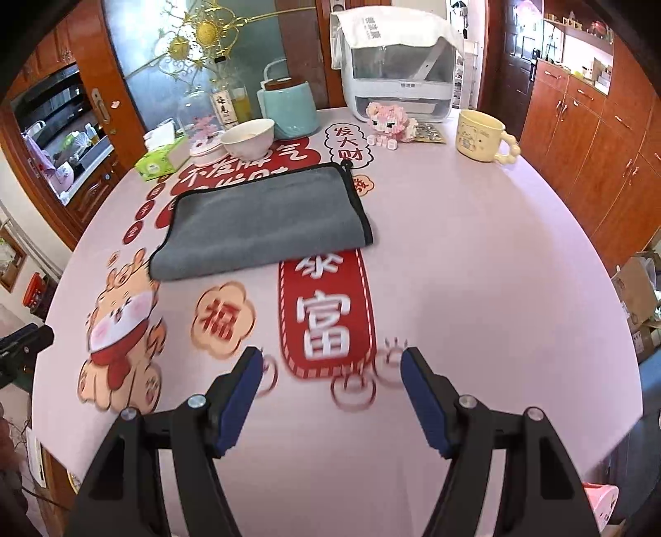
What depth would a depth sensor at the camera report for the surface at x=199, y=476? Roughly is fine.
Roughly 0.04 m
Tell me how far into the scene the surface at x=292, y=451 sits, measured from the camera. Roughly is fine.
Roughly 0.18 m
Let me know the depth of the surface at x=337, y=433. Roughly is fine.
Roughly 0.19 m
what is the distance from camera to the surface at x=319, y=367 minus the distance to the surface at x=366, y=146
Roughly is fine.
Roughly -0.21 m
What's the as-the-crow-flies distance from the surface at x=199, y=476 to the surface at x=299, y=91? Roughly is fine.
Roughly 0.56 m
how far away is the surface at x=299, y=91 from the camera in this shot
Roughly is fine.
Roughly 0.39 m
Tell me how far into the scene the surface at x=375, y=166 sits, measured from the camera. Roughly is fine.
Roughly 0.39 m
